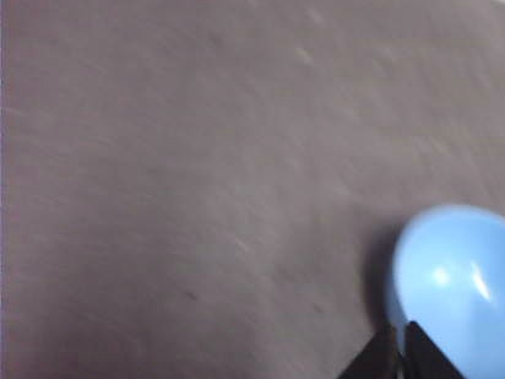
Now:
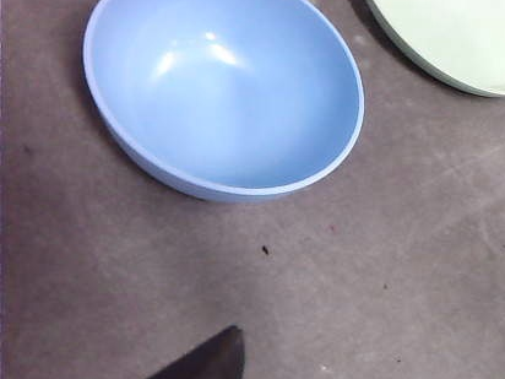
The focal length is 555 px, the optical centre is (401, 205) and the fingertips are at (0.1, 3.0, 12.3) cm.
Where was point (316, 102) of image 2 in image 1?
out of view
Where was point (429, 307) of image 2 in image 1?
out of view
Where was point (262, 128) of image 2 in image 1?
[492, 353]
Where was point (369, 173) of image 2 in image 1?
out of view
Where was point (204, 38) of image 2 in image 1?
[471, 272]
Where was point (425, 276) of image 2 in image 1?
out of view
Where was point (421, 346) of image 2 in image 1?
out of view
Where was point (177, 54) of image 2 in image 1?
[448, 278]
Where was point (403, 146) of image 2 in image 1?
out of view
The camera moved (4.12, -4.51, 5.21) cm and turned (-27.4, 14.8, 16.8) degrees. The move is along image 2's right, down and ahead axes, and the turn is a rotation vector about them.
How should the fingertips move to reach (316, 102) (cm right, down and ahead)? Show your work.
In image 1: out of view, so can't triangulate
Estimated depth ≈ 33.0 cm
Right of the camera = (x - centre x) × depth / focal length = (316 - 401) × 33.0 / 555 = -5.1 cm
Down from the camera = (y - centre y) × depth / focal length = (102 - 205) × 33.0 / 555 = -6.1 cm
From the fingertips = (right, down, depth) - fingertips = (-5.1, -6.1, 33.0) - (0.1, 3.0, 12.3) = (-5.2, -9.1, 20.7) cm
Between the fingers? no
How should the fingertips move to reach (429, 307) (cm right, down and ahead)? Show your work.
In image 1: out of view, so can't triangulate
Estimated depth ≈ 34.3 cm
Right of the camera = (x - centre x) × depth / focal length = (429 - 401) × 34.3 / 555 = 1.7 cm
Down from the camera = (y - centre y) × depth / focal length = (307 - 205) × 34.3 / 555 = 6.3 cm
From the fingertips = (right, down, depth) - fingertips = (1.7, 6.3, 34.3) - (0.1, 3.0, 12.3) = (1.6, 3.3, 22.0) cm
Between the fingers? no
